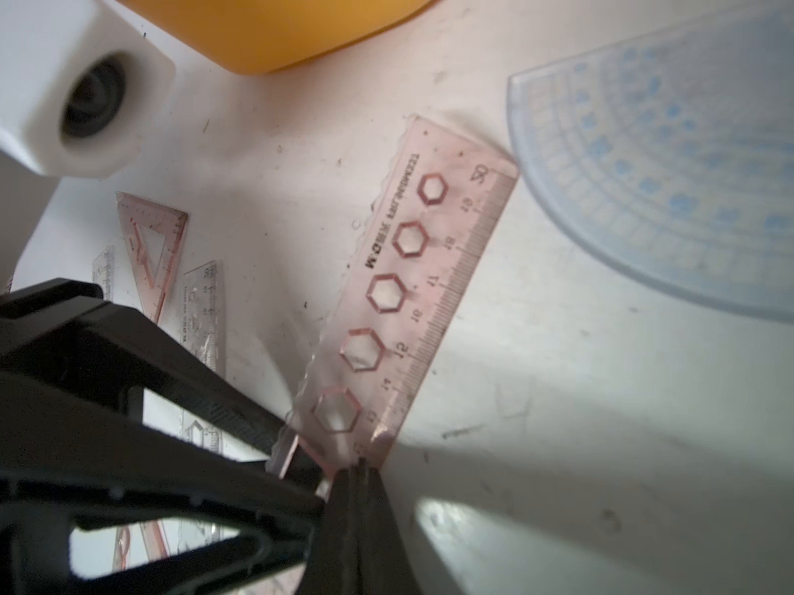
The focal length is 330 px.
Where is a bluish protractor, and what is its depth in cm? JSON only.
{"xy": [680, 181], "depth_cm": 6.7}
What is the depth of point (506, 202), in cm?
8.4
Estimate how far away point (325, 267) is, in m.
0.115
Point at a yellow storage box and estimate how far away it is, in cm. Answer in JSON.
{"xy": [288, 30], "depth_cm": 11.2}
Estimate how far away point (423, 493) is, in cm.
8.9
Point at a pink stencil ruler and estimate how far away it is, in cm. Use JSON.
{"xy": [423, 288], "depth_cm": 9.5}
